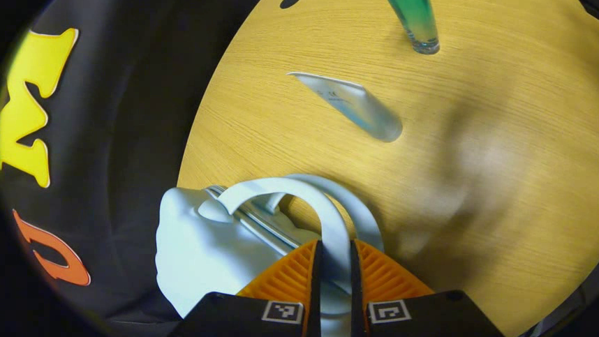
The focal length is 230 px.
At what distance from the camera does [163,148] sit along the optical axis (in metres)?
0.474

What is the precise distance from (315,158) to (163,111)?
1.334 ft

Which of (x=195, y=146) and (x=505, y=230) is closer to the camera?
(x=505, y=230)

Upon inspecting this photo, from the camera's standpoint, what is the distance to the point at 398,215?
185 millimetres

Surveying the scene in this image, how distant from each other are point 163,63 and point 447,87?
52.0cm

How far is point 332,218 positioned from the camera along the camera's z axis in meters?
0.143

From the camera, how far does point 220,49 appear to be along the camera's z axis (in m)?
0.454

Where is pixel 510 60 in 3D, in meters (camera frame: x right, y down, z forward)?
(0.200, -0.119, 0.117)

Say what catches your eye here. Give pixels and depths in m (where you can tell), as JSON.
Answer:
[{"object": "blue-green bottle", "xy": [408, 1]}, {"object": "pale tube", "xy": [351, 104]}, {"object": "wooden table", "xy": [507, 127], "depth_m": 0.127}, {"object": "small pale blue suitcase", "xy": [201, 246], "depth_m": 0.135}]

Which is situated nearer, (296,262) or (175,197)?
(296,262)

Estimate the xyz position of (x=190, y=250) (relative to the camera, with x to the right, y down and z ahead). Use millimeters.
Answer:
(-80, 66, 136)

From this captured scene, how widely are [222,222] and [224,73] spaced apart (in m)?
0.358

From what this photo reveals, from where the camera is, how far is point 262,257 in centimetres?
13.5

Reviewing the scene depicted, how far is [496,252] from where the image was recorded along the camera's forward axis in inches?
4.84

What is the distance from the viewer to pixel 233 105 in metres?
0.354

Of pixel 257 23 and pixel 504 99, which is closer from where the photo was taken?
pixel 504 99

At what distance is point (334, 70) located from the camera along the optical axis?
9.43 inches

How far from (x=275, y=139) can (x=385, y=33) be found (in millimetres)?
204
